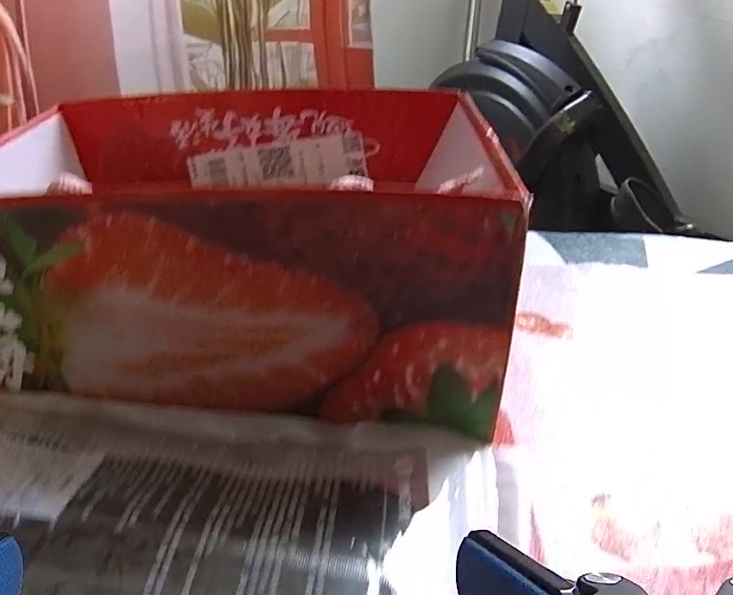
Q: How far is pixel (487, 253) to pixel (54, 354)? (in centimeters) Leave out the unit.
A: 21.2
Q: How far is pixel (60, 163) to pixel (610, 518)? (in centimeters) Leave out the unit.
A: 43.6
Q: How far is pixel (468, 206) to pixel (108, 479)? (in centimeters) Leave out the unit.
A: 18.8
